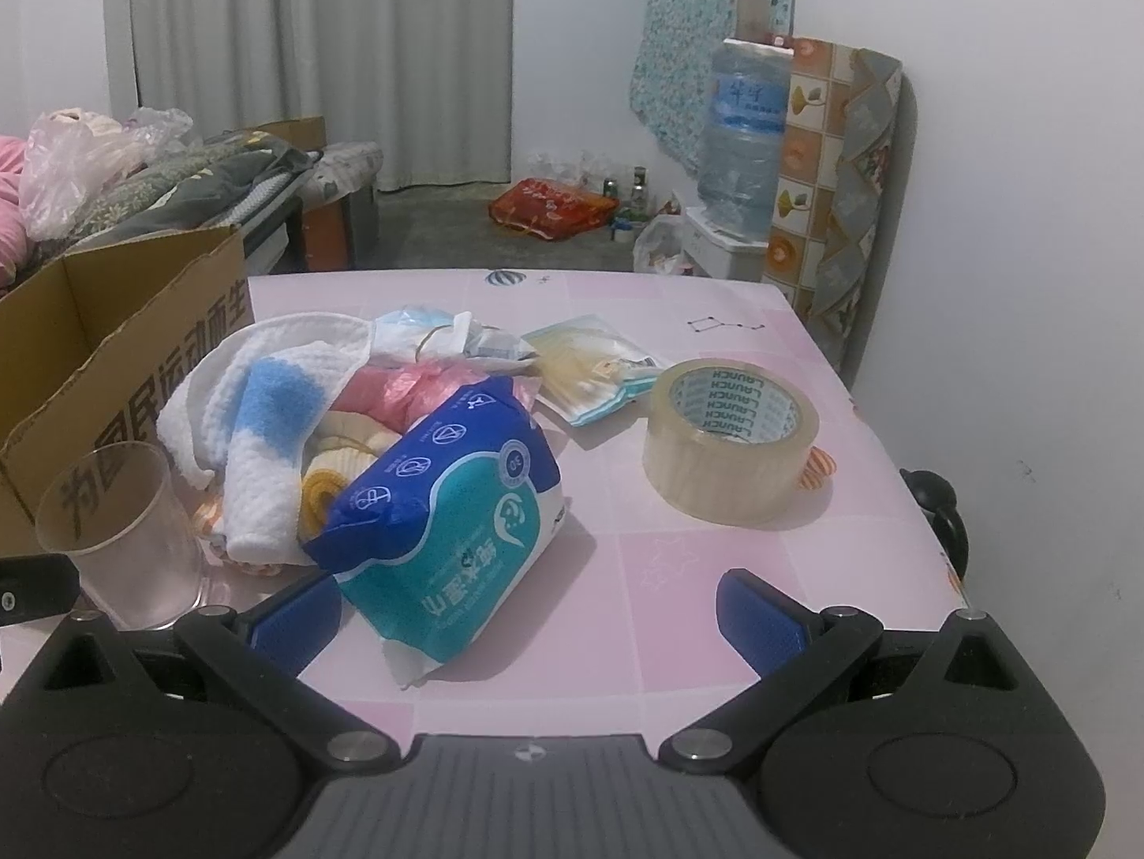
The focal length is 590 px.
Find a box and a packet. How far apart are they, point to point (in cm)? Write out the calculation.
Box: at (58, 398), depth: about 22.4 cm
Packet: at (439, 530), depth: about 21.8 cm
Gap in the image plane: about 20.9 cm
Depth gap = 22.4 - 21.8 = 0.6 cm
Total distance = sqrt(gap in the image plane^2 + depth gap^2) = sqrt(20.9^2 + 0.6^2) = 20.9 cm
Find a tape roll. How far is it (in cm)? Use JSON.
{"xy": [720, 480], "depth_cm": 30.0}
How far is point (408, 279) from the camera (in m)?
0.589
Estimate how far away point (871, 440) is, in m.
0.380
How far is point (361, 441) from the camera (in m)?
0.314
